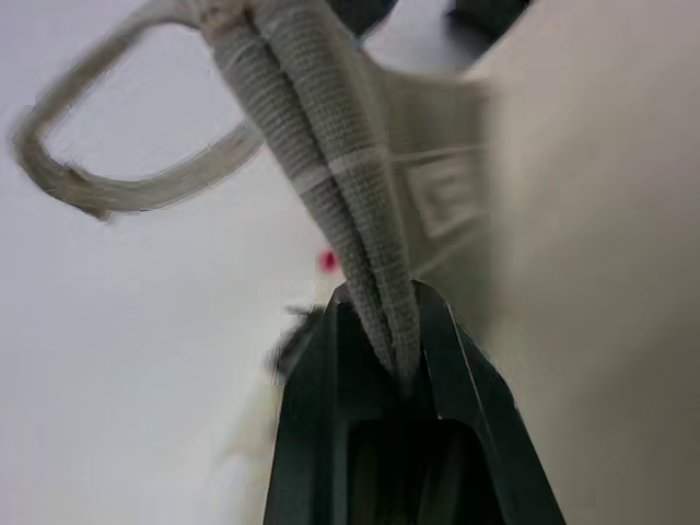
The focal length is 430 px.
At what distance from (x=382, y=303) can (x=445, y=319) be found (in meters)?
0.013

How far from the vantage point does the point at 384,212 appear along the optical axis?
6.2cm

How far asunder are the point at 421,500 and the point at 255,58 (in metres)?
0.067

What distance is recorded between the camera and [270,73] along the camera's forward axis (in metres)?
0.058

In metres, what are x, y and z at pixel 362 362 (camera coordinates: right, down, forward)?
(0.002, 0.014, 0.063)

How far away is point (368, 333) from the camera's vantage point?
65 mm

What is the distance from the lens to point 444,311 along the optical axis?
0.235 ft

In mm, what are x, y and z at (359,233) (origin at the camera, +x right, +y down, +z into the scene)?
(1, -4, 61)

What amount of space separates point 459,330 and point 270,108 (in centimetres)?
4.4

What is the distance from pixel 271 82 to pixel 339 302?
0.119 ft

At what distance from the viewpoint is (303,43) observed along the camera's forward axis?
0.191 feet

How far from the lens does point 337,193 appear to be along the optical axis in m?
0.060

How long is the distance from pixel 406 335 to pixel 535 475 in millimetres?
25

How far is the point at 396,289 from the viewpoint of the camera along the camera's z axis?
6.3cm

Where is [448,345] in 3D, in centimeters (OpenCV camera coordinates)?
(1.5, 1.2, 6.5)

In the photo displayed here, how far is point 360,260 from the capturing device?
6.2 cm

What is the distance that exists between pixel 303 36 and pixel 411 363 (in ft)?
0.159

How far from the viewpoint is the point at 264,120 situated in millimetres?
60
